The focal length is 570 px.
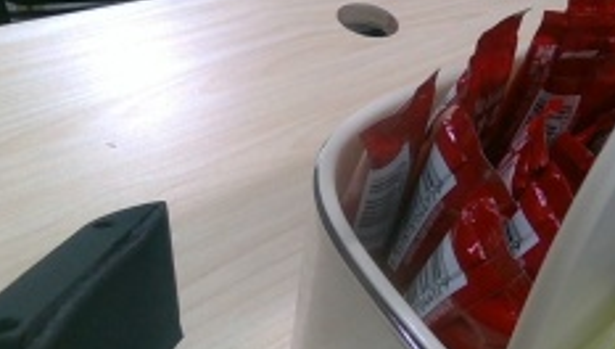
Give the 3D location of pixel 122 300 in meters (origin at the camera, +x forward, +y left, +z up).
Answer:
(0.078, 0.024, -0.017)

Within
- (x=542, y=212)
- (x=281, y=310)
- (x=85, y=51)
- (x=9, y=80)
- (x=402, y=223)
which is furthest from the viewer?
(x=85, y=51)

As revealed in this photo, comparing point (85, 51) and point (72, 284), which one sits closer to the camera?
point (72, 284)

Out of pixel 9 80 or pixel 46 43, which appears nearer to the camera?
pixel 9 80

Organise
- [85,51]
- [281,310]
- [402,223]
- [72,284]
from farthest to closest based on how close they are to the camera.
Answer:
[85,51] > [281,310] > [402,223] > [72,284]

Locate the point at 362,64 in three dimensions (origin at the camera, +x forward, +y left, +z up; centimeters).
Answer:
(40.5, -4.0, 7.7)

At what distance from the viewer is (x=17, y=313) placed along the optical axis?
65mm

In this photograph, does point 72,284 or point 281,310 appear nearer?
point 72,284

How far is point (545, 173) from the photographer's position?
112 millimetres

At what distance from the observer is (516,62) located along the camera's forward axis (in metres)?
0.16

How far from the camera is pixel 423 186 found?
0.12 metres

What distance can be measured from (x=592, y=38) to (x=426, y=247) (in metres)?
0.09

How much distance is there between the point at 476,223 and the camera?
0.330 ft

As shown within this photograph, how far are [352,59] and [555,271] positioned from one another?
35.2 cm

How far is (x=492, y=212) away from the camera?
99mm

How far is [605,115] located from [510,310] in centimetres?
7.7

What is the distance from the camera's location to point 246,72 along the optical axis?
1.246 ft

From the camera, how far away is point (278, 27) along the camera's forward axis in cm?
42.4

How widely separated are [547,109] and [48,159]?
0.26 metres

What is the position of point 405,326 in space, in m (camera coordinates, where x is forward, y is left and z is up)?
(0.106, -0.019, -0.029)

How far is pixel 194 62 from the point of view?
1.251ft

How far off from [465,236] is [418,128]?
29 mm

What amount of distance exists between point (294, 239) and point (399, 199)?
16.3 centimetres
